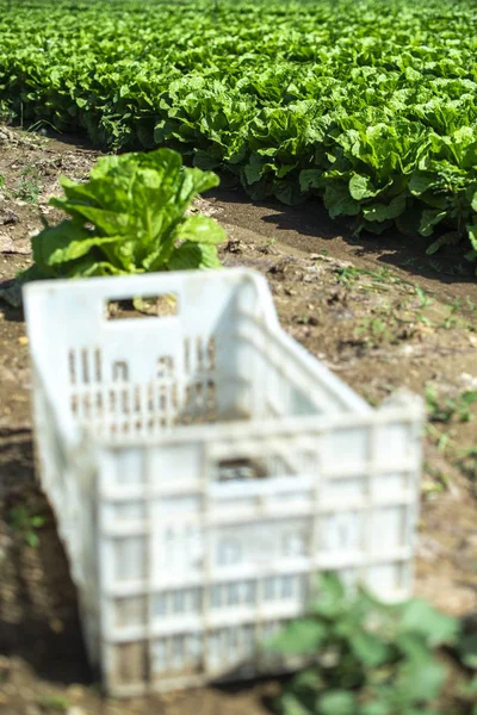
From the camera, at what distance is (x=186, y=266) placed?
546cm

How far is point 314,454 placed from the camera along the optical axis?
2.68m

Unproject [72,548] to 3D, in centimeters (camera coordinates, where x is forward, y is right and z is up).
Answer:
(303, -44, -51)

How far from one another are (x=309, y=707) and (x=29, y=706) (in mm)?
667

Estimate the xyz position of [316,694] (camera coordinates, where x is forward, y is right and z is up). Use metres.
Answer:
(2.65, 0.18, -0.79)

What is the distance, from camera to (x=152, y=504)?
2.61 metres

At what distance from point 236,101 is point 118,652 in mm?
6933

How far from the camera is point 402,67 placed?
11188mm

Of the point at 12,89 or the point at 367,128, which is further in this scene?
the point at 12,89

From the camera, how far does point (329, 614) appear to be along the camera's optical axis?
262 cm

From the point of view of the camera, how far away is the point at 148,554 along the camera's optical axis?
2.65 metres

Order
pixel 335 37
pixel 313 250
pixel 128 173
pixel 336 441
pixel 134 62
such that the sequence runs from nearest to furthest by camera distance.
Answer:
pixel 336 441
pixel 128 173
pixel 313 250
pixel 134 62
pixel 335 37

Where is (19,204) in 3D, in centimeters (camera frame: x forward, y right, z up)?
(800, -154, 108)

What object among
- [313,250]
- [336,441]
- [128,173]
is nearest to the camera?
[336,441]

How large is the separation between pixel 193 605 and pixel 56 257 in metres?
2.75

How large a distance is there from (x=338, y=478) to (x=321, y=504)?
0.25ft

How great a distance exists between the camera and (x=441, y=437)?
413 centimetres

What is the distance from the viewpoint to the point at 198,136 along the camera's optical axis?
30.6 feet

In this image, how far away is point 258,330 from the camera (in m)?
3.71

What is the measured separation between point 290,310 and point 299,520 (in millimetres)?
2956

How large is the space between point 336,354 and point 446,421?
0.83 metres

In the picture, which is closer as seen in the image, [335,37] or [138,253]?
[138,253]

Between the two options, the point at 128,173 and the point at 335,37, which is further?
the point at 335,37
